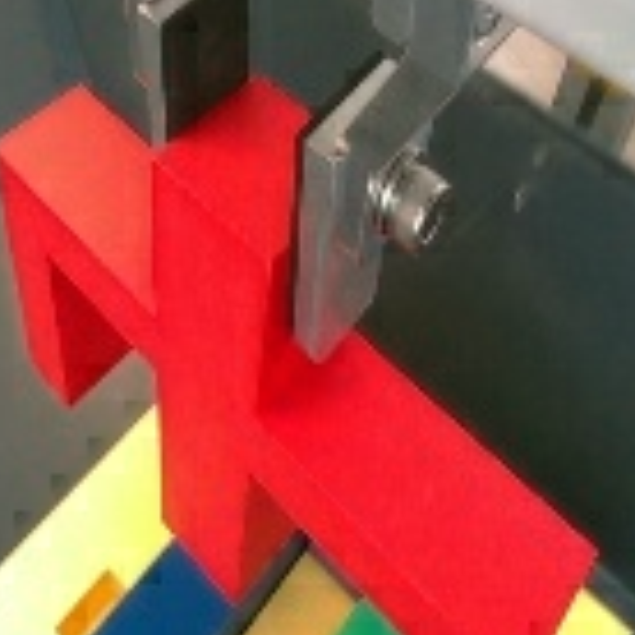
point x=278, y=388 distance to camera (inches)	5.9
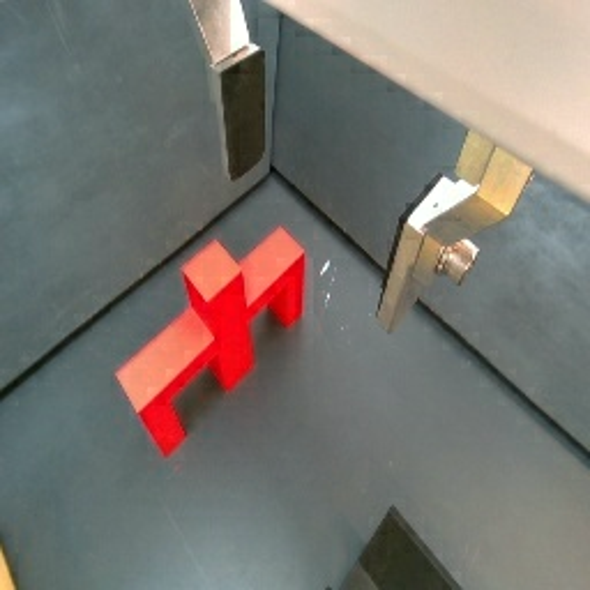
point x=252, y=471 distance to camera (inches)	11.2
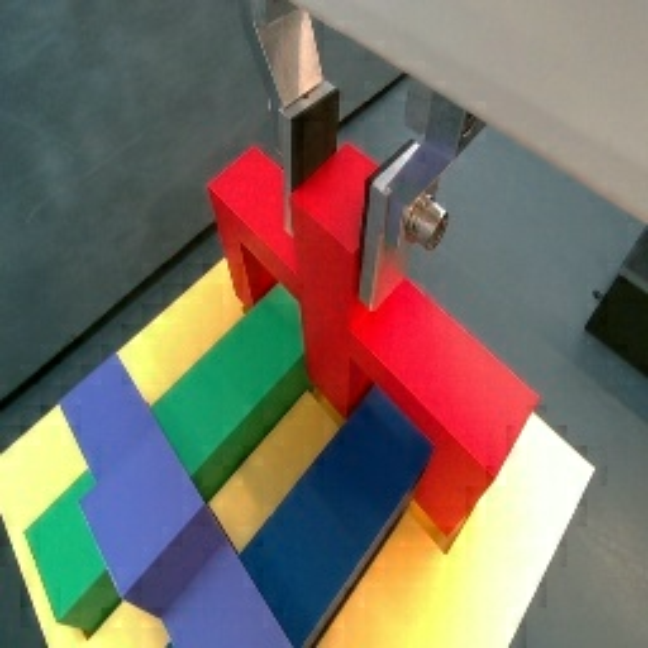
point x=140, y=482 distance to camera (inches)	5.2
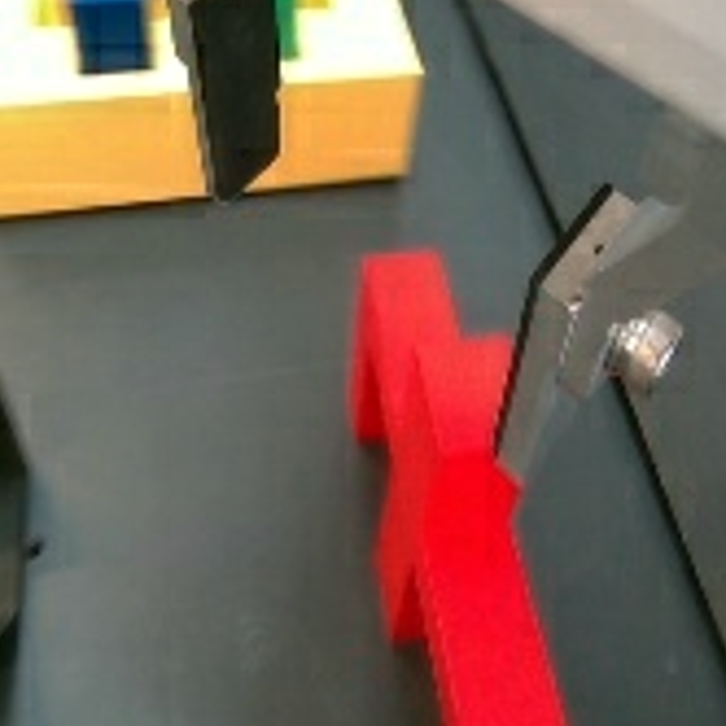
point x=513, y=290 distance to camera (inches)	14.5
